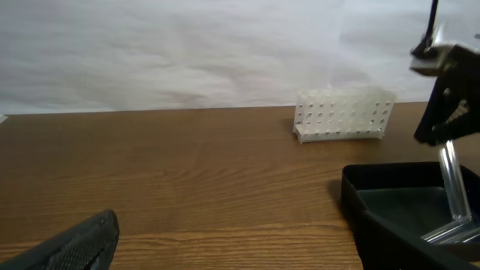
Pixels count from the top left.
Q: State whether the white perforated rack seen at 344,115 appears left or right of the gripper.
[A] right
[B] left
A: A
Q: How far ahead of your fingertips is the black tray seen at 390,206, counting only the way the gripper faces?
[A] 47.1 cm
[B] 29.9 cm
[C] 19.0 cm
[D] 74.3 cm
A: C
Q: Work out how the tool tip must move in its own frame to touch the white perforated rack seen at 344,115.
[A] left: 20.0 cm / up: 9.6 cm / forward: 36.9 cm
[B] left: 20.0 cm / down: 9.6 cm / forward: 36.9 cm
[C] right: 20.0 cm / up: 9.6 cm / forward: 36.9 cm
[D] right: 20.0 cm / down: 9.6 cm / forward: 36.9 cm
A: D
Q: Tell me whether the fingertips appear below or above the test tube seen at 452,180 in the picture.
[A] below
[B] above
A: A
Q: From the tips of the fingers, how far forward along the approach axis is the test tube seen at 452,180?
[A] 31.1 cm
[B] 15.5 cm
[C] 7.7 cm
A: B
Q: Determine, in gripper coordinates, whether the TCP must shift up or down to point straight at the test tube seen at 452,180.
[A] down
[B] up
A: A
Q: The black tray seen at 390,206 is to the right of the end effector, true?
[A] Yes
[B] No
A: A
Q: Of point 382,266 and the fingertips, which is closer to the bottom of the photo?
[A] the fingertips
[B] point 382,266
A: B
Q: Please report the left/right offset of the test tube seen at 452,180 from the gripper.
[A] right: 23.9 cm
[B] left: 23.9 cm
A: A
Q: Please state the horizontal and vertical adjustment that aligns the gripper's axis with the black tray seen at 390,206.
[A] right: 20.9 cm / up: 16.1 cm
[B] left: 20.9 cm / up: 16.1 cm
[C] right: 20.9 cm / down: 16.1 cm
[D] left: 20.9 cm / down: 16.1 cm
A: C
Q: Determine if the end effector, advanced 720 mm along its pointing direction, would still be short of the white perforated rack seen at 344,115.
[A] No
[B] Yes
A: A
